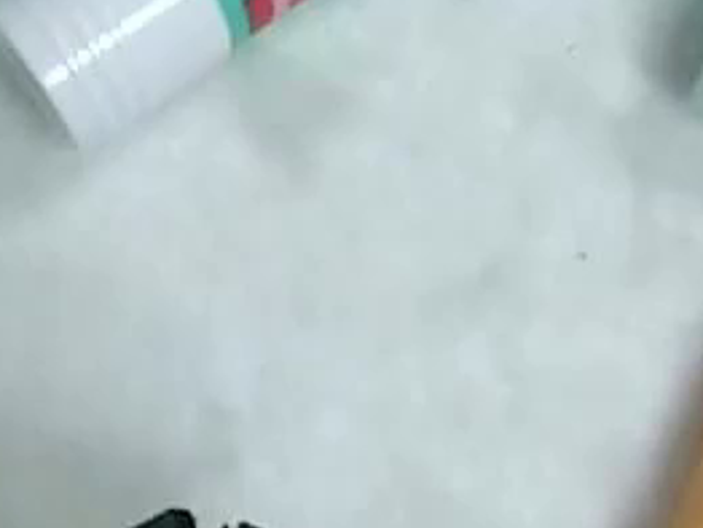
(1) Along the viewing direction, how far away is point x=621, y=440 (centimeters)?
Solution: 16.1
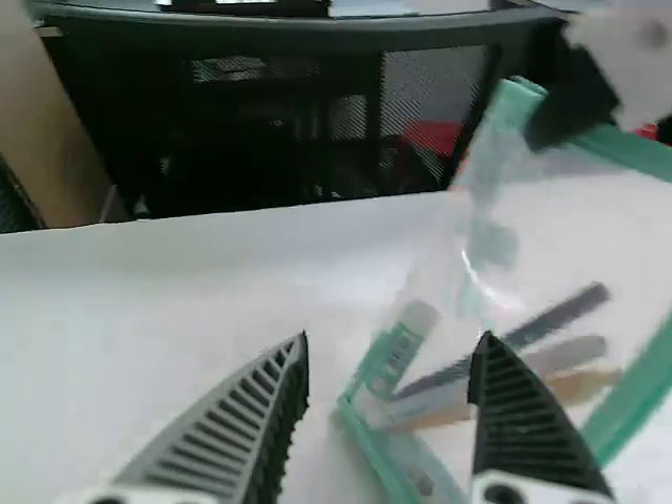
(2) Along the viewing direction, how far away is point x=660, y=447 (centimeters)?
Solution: 29.3
